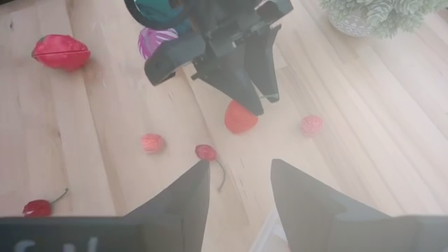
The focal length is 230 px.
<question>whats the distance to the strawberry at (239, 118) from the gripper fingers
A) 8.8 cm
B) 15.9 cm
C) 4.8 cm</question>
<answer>B</answer>
